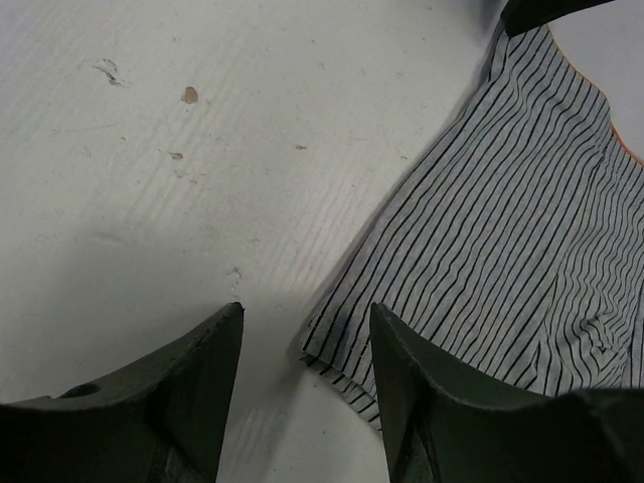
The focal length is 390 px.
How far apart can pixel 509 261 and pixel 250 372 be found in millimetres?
151

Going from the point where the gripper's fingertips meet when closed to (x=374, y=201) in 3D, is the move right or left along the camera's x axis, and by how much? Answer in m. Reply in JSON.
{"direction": "right", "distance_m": 0.029}

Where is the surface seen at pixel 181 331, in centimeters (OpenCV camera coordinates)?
(-5.3, 3.1, 14.1)

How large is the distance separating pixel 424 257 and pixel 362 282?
0.036m

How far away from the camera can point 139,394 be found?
67 mm

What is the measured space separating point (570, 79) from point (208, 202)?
0.238 m

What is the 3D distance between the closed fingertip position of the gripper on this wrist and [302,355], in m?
0.025

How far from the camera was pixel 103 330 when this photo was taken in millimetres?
130

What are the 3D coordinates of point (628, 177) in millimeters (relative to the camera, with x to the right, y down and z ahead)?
(207, -46, 267)

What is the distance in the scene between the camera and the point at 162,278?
0.139 meters

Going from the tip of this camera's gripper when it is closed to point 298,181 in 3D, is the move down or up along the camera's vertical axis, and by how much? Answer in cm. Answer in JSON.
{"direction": "up", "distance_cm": 5.1}

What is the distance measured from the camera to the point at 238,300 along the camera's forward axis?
15.1 cm

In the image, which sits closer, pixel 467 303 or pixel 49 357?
pixel 49 357

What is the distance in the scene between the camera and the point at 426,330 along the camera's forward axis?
189mm

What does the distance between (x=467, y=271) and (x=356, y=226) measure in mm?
69

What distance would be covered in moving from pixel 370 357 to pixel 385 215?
6.4cm

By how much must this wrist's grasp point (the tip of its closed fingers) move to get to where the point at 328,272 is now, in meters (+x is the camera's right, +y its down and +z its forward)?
(0.008, -0.013, 0.019)

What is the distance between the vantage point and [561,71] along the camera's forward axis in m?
0.242

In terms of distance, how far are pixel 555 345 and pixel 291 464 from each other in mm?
162

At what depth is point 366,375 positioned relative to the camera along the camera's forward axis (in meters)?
0.173

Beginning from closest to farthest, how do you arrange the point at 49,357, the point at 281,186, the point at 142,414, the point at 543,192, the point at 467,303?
the point at 142,414 < the point at 49,357 < the point at 281,186 < the point at 467,303 < the point at 543,192

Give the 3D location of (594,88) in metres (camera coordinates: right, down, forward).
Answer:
(0.176, -0.104, 0.256)

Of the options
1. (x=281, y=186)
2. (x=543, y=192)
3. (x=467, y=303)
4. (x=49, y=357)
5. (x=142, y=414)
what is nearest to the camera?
(x=142, y=414)

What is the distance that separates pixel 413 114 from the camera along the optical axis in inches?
7.49

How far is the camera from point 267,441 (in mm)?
153

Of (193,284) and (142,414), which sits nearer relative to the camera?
(142,414)

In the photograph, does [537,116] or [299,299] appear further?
[537,116]
